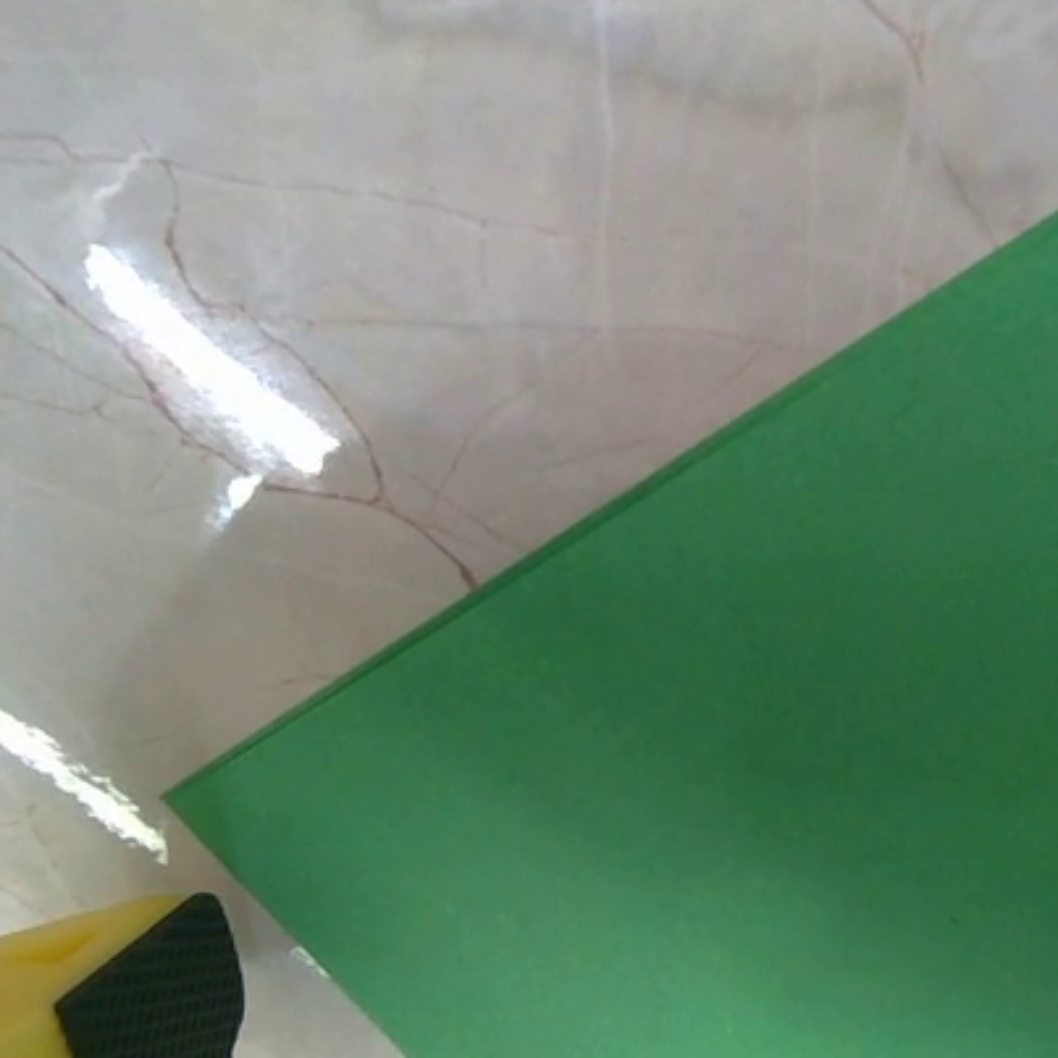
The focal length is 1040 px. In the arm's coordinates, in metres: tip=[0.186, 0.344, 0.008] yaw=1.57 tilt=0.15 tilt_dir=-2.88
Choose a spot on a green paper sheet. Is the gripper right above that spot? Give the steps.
Green paper sheet: pixel (744, 849)
Going straight down, the gripper lands at: (699, 943)
Error right in the image ≈ 0.004 m
Error up in the image ≈ 0.010 m
Image right, in the arm's axes = (cos(yaw), sin(yaw)) = (cos(1.57), sin(1.57)) = (0.001, 1.000)
Image up, in the arm's axes = (-sin(yaw), cos(yaw)) = (-1.000, 0.001)
Move = error right * image right + error up * image up = 0.004 * (0.001, 1.000) + 0.010 * (-1.000, 0.001) = (-0.010, 0.004) m
Target = tip + move = (0.186, 0.344) + (-0.010, 0.004) = (0.176, 0.348) m
Length of the move = sqrt((-0.010)^2 + 0.004^2) = 0.011 m
Lined up (within 0.02 m)? 0.011 < 0.02, so yes
